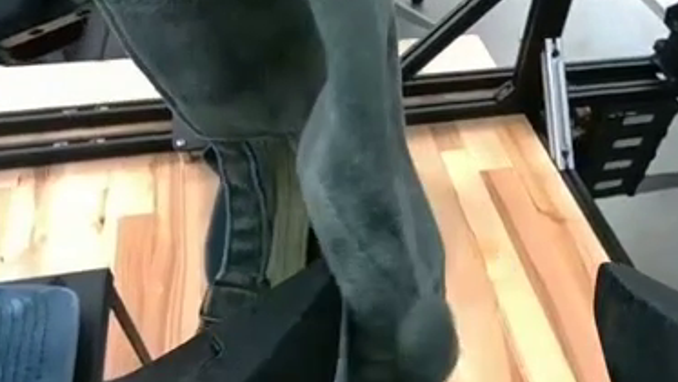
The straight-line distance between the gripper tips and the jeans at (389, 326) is 0.02 meters.
